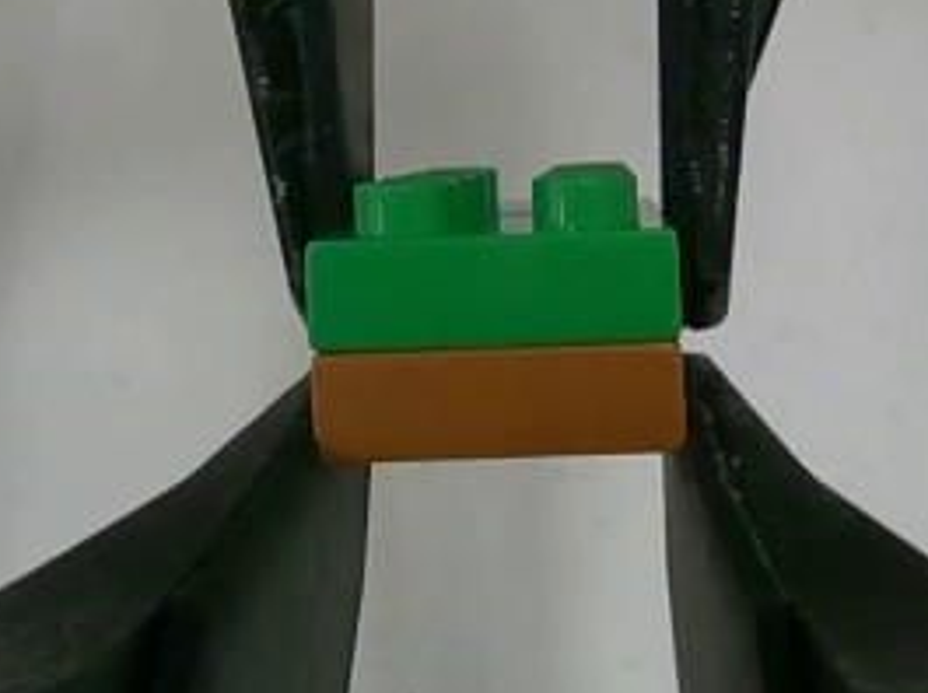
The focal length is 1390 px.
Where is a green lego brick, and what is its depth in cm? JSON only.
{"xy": [432, 274], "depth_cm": 12.1}
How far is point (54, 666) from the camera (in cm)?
7.1
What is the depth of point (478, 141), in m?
0.511
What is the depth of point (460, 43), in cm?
54.5
